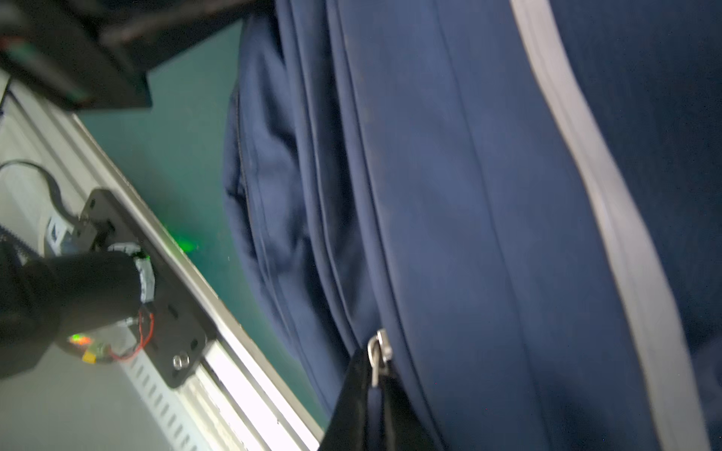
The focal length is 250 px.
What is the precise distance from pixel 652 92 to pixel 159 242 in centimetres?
32.3

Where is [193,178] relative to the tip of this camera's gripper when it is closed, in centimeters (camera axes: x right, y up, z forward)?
(-15.9, 8.5, 13.8)

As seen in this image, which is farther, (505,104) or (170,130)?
(170,130)

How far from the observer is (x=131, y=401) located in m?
0.258

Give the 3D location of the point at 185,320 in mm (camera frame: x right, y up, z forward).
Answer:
(-160, -84, 221)

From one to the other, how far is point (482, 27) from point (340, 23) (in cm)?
4.4

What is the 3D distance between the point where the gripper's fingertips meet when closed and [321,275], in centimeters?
3.8

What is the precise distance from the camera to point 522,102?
0.072 m

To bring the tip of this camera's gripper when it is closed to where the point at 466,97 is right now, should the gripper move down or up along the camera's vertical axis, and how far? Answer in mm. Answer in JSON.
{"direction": "up", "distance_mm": 84}

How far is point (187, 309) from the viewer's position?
21.9 cm

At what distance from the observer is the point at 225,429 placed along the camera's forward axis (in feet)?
0.724

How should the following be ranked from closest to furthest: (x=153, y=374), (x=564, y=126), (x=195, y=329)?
(x=564, y=126), (x=195, y=329), (x=153, y=374)

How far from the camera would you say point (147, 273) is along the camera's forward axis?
221 millimetres

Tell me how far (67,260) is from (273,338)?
6.12 inches

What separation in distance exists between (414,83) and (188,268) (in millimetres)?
246

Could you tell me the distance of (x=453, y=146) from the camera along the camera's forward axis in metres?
0.075

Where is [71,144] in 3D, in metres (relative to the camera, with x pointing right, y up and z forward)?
(-0.330, 0.078, 0.281)

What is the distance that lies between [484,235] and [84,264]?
0.273 m

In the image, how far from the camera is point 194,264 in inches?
9.08

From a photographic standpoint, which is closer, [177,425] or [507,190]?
[507,190]

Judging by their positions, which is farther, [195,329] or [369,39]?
[195,329]

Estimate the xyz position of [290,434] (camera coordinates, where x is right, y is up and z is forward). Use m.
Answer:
(-0.062, -0.161, 0.201)

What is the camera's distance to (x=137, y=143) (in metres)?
0.255

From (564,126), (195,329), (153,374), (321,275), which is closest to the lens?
(564,126)

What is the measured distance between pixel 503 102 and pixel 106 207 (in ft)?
1.115

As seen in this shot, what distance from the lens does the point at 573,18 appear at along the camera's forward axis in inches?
2.88

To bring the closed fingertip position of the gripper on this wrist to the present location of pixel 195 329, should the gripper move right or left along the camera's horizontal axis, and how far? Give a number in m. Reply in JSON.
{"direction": "left", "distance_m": 0.148}
